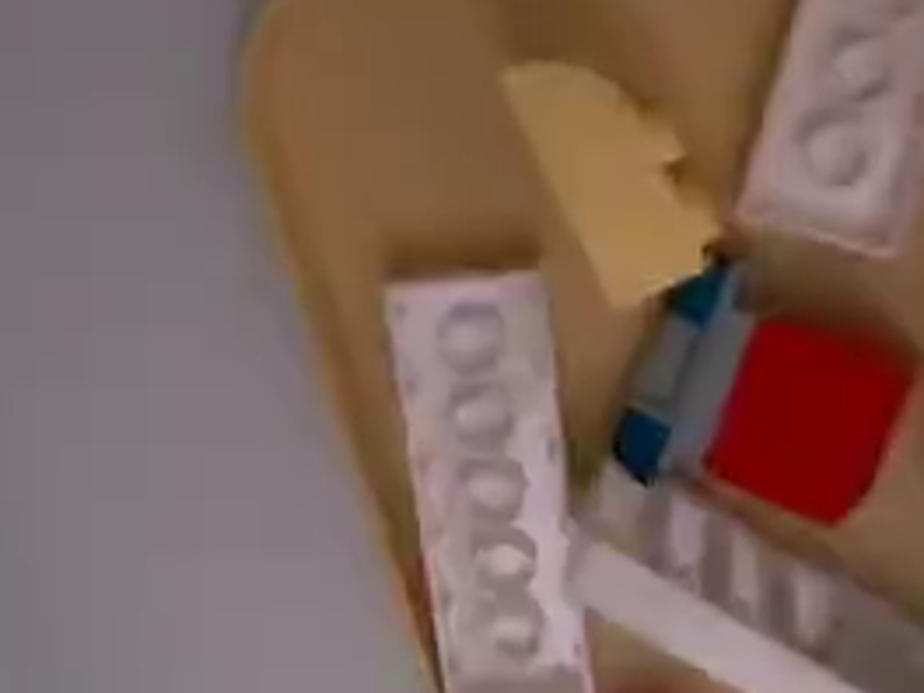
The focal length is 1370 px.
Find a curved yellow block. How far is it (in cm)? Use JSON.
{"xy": [603, 155], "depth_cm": 25.4}
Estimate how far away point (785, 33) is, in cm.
27.4
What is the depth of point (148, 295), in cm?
29.5
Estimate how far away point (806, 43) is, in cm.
26.8
